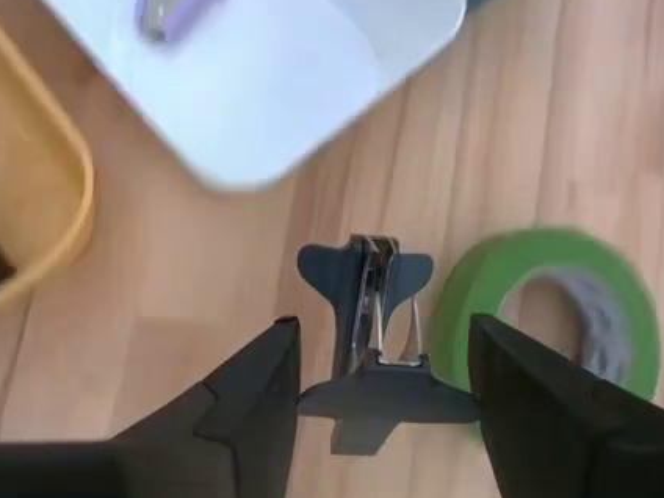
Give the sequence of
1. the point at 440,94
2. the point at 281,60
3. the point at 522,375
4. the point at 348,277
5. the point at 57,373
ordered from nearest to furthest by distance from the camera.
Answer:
1. the point at 522,375
2. the point at 348,277
3. the point at 57,373
4. the point at 281,60
5. the point at 440,94

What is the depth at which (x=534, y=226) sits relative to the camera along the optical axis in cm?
30.6

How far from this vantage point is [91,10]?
0.248 meters

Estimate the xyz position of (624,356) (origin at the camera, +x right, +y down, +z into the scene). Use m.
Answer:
(0.151, 0.056, 0.258)

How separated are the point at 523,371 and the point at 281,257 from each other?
19.6 cm

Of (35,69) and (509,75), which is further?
(509,75)

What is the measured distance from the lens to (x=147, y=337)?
246mm

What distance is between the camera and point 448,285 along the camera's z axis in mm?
275

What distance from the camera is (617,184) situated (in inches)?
12.81

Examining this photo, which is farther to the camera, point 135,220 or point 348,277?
point 135,220

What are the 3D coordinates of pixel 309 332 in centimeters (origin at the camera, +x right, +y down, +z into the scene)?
(-1.2, 4.4, 26.6)

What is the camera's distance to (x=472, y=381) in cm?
9.9

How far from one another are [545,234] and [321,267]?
0.167 metres

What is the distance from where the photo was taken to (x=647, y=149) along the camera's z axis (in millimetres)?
334

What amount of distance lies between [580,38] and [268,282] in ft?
0.833

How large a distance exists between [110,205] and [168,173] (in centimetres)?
3.2

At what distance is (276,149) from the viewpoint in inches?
10.29

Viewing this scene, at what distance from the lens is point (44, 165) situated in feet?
0.773

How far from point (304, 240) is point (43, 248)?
4.85 inches

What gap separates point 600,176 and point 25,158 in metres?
0.326

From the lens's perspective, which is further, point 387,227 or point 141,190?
point 387,227

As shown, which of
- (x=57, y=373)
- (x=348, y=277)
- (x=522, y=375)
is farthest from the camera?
(x=57, y=373)

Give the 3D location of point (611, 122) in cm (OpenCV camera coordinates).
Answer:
(18.2, -8.2, 32.5)
